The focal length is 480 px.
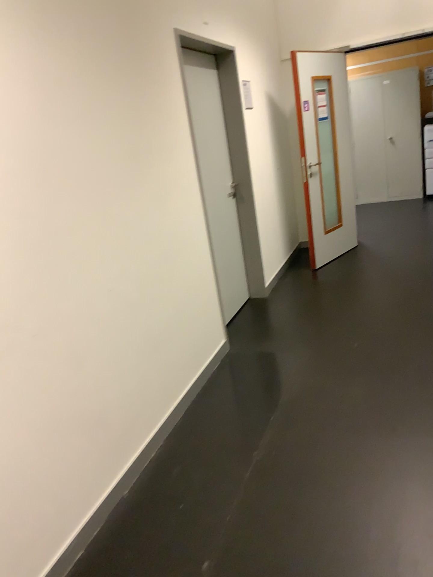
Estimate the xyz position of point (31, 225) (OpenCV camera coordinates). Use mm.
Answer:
(-634, -196, 1651)

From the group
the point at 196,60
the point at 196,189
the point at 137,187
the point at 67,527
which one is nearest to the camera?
the point at 67,527

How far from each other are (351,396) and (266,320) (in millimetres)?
1332

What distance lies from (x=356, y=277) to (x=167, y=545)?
3.17m

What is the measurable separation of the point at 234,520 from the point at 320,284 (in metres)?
2.82

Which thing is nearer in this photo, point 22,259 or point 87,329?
point 22,259

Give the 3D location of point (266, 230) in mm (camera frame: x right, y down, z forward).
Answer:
(467, -482, 4418)

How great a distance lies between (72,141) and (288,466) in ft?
5.31

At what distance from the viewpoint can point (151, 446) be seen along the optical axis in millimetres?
2320

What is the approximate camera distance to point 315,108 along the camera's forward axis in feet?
15.0

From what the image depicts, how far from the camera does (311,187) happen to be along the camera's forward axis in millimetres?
4590

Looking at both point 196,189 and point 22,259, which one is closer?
point 22,259

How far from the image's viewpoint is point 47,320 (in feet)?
5.60

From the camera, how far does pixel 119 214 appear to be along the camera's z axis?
7.13ft

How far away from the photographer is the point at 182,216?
2.80 metres

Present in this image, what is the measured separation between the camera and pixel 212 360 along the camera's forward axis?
10.3ft

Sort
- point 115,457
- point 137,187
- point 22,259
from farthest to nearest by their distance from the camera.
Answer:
point 137,187, point 115,457, point 22,259

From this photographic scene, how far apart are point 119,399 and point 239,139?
253cm

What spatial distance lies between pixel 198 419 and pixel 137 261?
2.96ft

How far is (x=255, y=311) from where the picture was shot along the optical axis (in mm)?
3986

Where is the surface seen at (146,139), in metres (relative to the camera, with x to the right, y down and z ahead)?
(-0.35, -0.72, 2.42)

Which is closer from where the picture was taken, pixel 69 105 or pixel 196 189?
pixel 69 105

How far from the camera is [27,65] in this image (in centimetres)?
165
